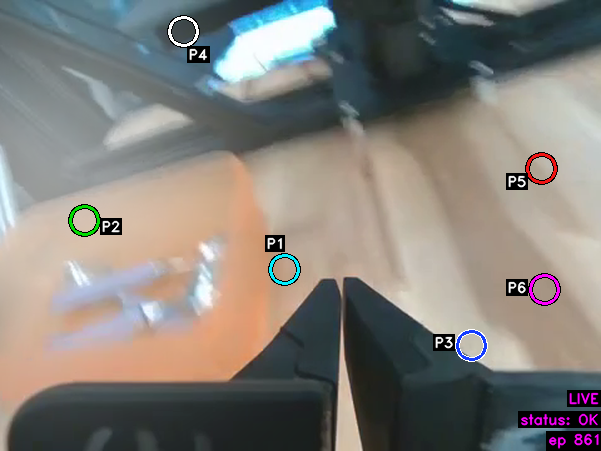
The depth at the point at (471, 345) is 19.5 cm.
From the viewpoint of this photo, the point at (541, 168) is 25.6 cm away.
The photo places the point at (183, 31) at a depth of 65.5 cm.
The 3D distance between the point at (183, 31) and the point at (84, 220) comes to 47.4 cm.
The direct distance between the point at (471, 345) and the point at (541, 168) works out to 13.2 cm.
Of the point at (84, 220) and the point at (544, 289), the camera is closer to the point at (544, 289).
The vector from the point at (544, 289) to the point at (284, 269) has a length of 14.8 cm.
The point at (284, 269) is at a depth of 26.8 cm.
